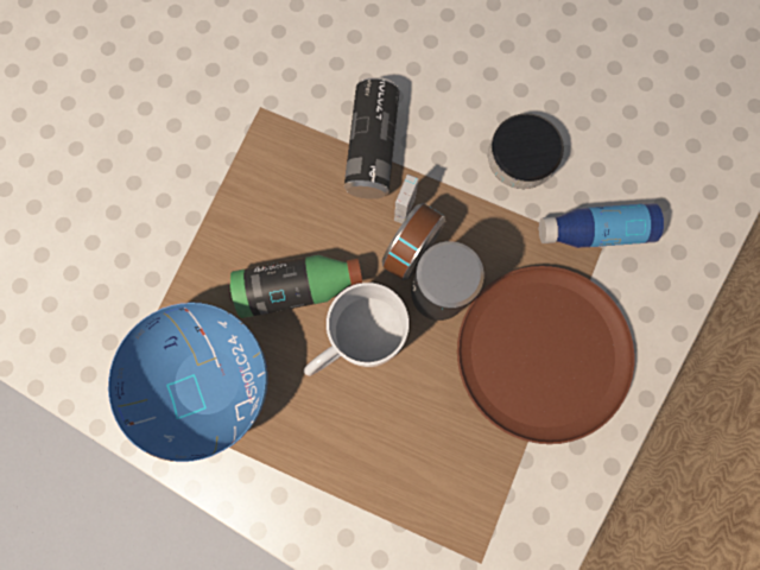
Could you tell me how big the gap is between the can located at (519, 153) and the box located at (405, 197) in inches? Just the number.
3.9

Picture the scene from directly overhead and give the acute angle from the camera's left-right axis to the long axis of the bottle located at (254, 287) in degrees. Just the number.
11

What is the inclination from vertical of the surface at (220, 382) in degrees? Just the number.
90

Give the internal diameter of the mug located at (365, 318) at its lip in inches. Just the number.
3.1

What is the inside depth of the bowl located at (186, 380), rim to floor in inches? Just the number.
2.9

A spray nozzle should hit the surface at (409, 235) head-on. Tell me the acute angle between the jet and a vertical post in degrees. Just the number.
9

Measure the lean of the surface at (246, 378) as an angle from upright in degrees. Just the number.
53

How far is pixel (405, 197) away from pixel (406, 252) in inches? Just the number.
2.4

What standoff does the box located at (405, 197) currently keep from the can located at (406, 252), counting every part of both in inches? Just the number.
0.3

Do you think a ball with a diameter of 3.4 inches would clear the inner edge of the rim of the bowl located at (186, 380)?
Yes.

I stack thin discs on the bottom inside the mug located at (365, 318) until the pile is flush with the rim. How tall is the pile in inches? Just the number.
3.3

